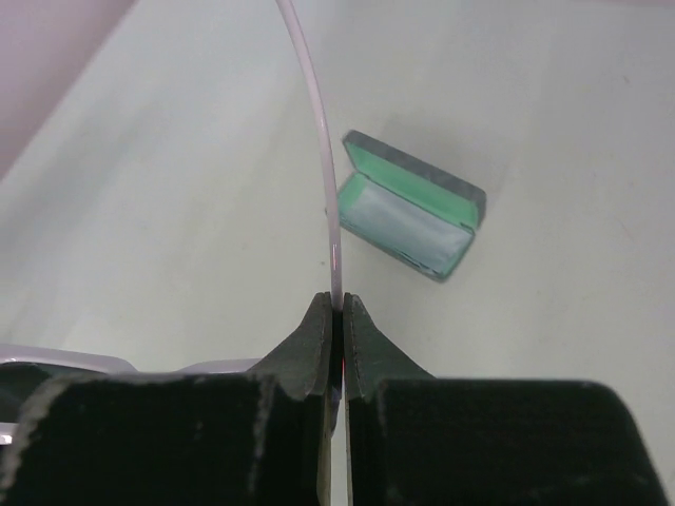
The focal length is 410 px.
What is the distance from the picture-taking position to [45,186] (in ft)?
2.080

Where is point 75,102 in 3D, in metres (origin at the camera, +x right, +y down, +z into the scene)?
(-0.457, -0.263, 0.699)

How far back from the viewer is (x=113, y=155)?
0.624 metres

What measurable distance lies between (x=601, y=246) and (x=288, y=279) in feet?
1.072

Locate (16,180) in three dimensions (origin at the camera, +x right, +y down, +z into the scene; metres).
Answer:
(-0.524, -0.121, 0.655)

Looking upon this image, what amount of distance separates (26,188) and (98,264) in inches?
8.94

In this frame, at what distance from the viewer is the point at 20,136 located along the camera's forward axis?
711 mm

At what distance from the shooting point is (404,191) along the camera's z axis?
0.444m

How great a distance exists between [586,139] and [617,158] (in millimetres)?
38

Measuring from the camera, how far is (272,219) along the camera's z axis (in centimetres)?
51.0

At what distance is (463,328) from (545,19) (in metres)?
0.420

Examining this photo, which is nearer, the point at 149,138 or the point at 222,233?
the point at 222,233

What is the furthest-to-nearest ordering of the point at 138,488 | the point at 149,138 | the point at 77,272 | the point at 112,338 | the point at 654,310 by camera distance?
the point at 149,138 → the point at 77,272 → the point at 112,338 → the point at 654,310 → the point at 138,488

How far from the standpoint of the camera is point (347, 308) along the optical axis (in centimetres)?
12.3

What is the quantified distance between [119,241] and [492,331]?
18.98 inches

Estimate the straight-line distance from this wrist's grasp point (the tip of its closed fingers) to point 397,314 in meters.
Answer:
0.286

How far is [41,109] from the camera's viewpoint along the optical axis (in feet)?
2.384

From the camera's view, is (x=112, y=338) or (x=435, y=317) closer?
(x=435, y=317)

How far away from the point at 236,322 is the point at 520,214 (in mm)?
332

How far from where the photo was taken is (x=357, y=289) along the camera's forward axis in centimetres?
44.8

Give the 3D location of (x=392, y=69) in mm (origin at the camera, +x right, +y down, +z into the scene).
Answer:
(69, -253, 556)

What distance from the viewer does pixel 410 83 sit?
53.8cm

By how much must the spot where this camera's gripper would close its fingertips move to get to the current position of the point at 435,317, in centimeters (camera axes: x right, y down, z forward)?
(9.5, 4.6, 26.6)

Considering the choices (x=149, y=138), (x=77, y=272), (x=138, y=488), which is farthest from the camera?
(x=149, y=138)

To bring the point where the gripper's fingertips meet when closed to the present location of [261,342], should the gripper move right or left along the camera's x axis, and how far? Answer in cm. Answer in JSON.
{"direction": "left", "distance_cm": 8.8}

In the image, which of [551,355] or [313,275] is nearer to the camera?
[551,355]

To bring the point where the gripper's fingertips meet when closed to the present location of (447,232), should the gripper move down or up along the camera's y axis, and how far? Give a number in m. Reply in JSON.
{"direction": "up", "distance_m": 0.042}
